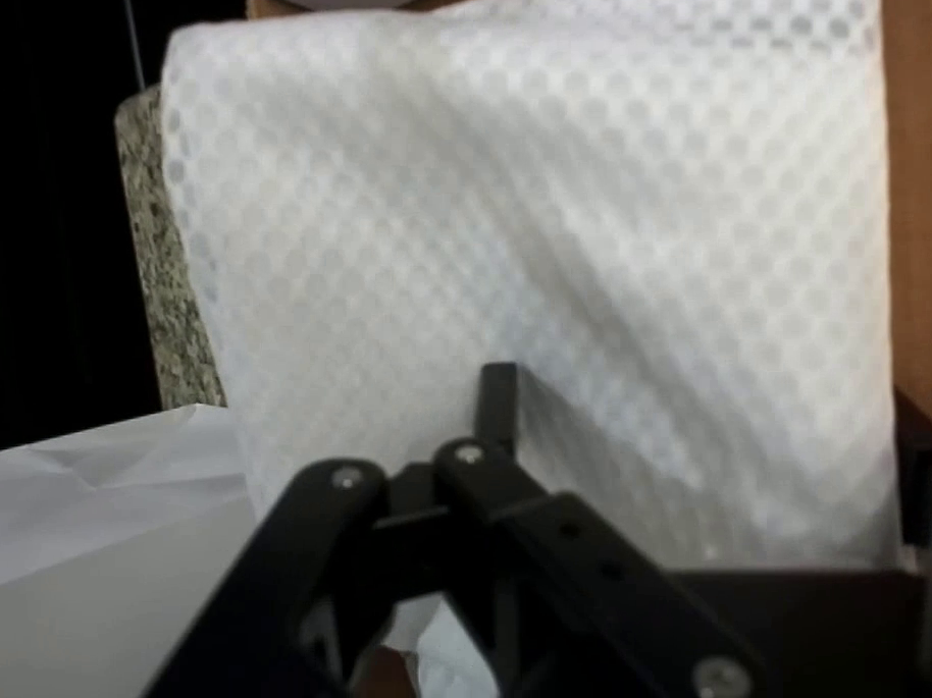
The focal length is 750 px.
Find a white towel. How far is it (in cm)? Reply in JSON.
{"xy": [600, 199], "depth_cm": 13.3}
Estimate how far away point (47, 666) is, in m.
0.21
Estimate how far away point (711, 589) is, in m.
0.09
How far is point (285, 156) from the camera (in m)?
0.15
